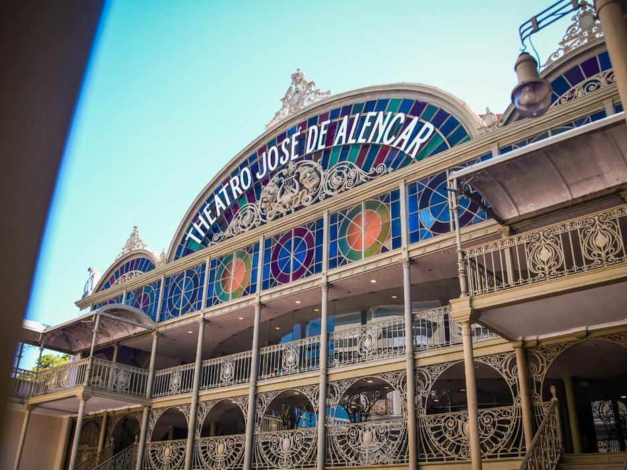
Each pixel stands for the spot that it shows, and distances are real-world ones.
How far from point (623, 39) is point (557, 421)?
328 inches

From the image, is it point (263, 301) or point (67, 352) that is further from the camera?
point (67, 352)

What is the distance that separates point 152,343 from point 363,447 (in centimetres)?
1173

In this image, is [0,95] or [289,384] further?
[289,384]

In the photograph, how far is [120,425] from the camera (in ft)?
78.2

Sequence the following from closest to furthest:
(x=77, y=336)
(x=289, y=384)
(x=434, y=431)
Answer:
(x=434, y=431) < (x=289, y=384) < (x=77, y=336)

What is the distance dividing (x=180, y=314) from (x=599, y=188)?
1482 centimetres

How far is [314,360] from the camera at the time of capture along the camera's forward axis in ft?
58.7

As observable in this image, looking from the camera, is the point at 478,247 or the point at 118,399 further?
the point at 118,399

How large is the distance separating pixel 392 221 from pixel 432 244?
160 cm

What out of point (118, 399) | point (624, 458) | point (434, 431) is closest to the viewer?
point (624, 458)

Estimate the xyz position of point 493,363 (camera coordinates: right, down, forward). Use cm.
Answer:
(388, 276, 1240)

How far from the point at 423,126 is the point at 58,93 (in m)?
15.4

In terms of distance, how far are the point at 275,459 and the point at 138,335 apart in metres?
8.98

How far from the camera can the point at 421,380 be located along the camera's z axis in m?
13.6

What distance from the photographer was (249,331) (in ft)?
73.8

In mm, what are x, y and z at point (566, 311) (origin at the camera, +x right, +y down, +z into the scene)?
(4608, 1391, 10443)

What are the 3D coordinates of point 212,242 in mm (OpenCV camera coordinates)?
(-3696, 259, 21295)

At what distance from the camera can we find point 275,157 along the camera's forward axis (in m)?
20.0

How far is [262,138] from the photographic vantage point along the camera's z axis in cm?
2062

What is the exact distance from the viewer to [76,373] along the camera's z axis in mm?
20384

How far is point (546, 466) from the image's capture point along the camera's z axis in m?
10.4

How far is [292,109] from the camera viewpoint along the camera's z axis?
66.1 ft
